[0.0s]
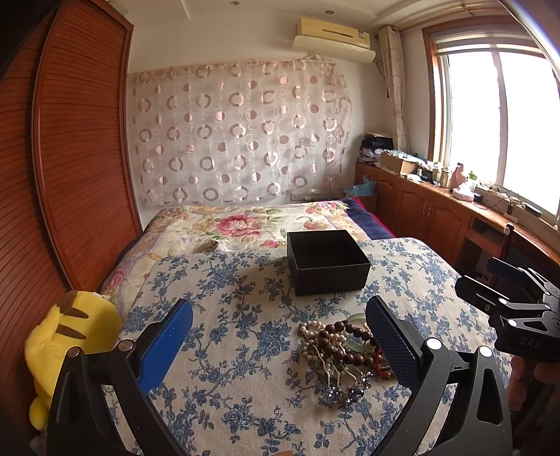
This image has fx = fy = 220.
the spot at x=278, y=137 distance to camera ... 198.9cm
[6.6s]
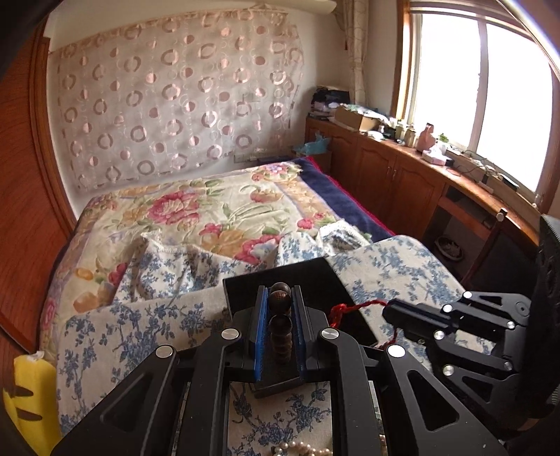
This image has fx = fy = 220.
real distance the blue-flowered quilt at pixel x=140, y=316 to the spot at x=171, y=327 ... 5.3cm
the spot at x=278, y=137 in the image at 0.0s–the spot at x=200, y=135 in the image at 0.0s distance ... 77.7cm
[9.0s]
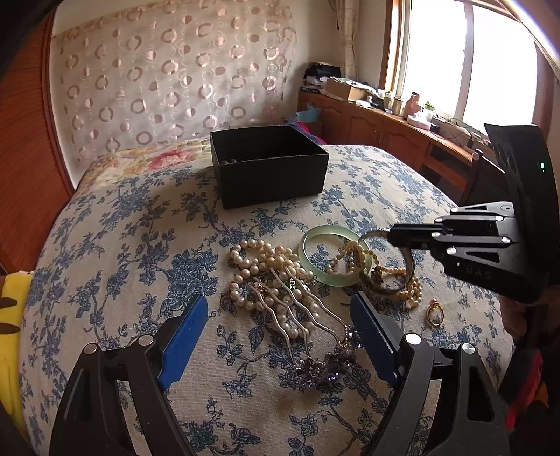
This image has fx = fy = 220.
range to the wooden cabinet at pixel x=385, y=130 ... 123.2cm
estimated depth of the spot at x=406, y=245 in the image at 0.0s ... 49.3cm
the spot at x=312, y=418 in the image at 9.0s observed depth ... 10.0cm
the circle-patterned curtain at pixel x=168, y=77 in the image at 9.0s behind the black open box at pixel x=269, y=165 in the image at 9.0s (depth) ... 107.0cm
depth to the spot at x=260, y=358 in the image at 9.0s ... 13.0cm
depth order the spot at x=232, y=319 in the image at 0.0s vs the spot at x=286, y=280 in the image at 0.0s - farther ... The spot at x=286, y=280 in the image at 0.0s
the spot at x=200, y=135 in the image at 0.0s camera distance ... 182.9cm
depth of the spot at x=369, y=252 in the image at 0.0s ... 46.7cm
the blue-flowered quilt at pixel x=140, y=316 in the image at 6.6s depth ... 23.6cm
